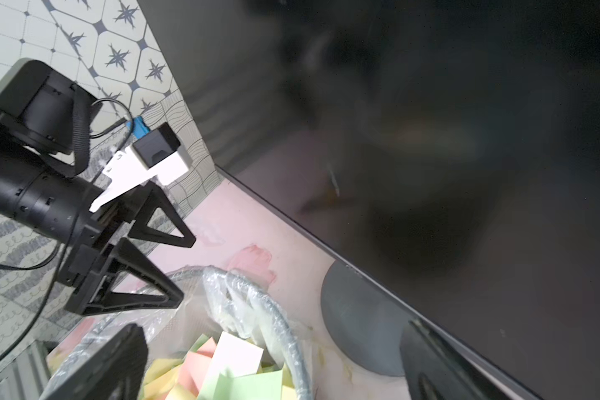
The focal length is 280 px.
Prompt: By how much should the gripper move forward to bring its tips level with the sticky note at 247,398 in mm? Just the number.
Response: 91

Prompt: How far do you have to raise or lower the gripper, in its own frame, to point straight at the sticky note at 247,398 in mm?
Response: down: 216

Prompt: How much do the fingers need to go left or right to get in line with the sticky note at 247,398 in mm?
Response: left: 23

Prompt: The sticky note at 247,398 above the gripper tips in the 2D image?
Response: no

